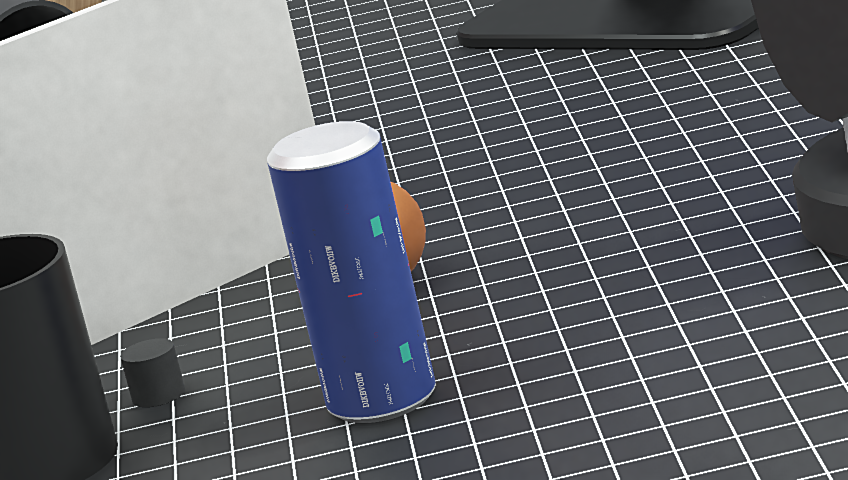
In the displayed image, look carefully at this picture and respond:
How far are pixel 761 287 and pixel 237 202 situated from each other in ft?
1.026

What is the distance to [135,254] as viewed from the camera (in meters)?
1.490

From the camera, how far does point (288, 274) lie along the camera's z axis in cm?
152.0

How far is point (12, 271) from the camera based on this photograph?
4.435 feet

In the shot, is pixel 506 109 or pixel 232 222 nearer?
pixel 232 222

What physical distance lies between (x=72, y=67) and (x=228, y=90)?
0.320ft

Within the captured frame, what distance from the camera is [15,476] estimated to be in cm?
130.5

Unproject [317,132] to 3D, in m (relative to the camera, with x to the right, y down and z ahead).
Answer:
(-0.049, -0.050, 1.295)

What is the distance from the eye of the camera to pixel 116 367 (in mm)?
1444

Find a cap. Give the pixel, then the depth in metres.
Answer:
[152,372], 1.378 metres

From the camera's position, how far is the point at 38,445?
1.302m

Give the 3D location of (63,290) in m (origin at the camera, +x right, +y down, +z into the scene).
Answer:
(-0.167, 0.023, 1.302)

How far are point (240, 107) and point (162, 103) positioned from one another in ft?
0.163

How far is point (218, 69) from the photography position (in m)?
1.503

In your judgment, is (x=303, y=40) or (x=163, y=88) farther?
(x=303, y=40)

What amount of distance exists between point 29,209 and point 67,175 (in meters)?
0.028

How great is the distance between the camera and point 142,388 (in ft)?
4.531
